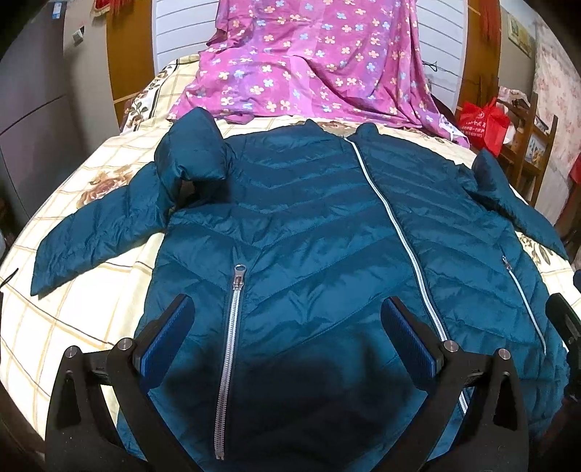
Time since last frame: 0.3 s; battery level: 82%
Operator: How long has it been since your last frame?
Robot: It has been 0.3 s since my last frame.
Operator: Between the spot at (122, 162) and the spot @ (193, 149), which is nearer the lens?
Robot: The spot @ (193, 149) sits closer.
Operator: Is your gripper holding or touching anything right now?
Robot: Nothing that I can see
Operator: What's the distance from my viewpoint to the teal quilted jacket @ (312, 232)? [meters]
Robot: The teal quilted jacket @ (312, 232) sits about 0.234 meters away.
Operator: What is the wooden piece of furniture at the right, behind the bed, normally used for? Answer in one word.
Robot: Sitting
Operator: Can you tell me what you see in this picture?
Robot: A dark teal padded jacket is spread out on a bed with a cream patterned cover, with a pink floral cloth behind it and black gripper fingers in the foreground.
